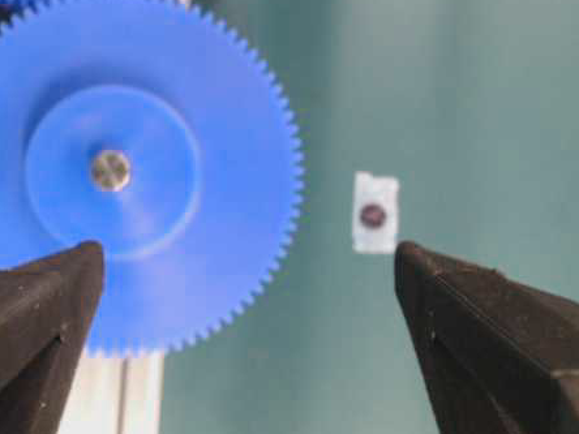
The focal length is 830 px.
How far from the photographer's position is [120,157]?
0.857 ft

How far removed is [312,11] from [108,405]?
0.178 meters

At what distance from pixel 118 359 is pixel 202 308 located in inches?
2.60

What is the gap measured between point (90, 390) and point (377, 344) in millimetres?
113

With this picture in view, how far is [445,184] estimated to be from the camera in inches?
13.33

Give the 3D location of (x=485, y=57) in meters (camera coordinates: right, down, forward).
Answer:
(0.081, -0.066, 0.346)

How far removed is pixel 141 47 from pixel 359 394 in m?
0.157

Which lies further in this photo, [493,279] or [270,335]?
[270,335]

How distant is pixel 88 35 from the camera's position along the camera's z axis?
0.267 m

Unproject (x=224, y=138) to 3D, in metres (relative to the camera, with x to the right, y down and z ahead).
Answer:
(-0.021, -0.025, 0.270)

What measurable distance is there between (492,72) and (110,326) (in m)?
0.189

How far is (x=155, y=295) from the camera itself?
0.870 feet

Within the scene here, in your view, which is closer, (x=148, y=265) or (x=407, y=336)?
(x=148, y=265)

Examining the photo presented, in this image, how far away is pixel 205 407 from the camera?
0.321m

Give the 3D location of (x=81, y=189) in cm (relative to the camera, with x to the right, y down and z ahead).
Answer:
(-6.6, -0.9, 26.2)

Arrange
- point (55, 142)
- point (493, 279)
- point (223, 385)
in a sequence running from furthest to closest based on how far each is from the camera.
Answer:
point (223, 385)
point (55, 142)
point (493, 279)

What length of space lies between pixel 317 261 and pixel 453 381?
0.201m

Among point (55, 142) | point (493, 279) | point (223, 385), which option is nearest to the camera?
point (493, 279)

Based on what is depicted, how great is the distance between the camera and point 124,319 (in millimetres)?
264

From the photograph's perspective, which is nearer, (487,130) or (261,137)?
(261,137)

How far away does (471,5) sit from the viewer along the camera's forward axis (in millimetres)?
349

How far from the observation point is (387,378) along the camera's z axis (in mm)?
328

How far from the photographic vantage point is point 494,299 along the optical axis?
4.49 inches
